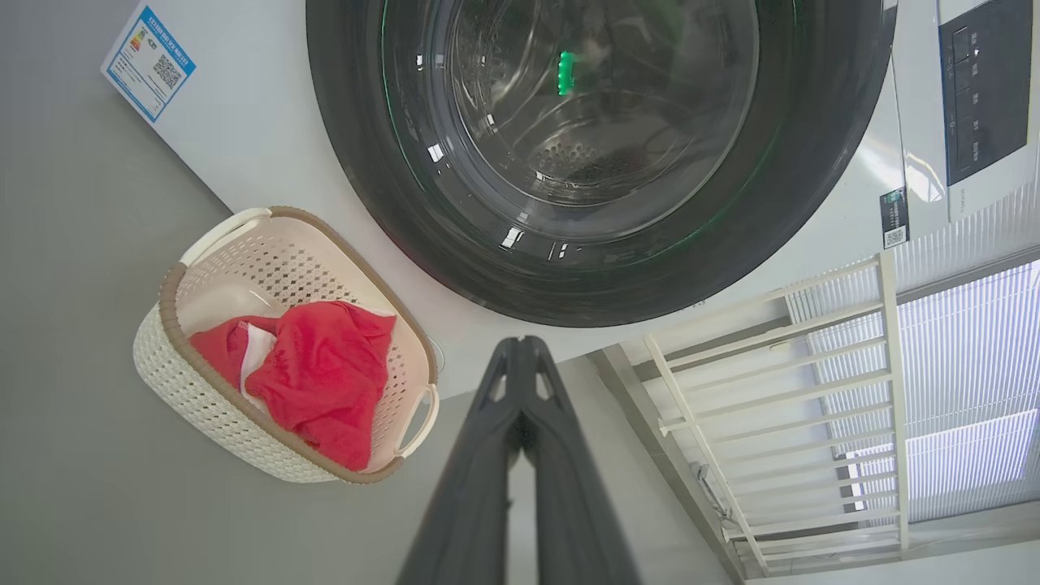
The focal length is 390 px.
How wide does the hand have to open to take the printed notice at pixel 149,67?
Approximately 7.7cm.

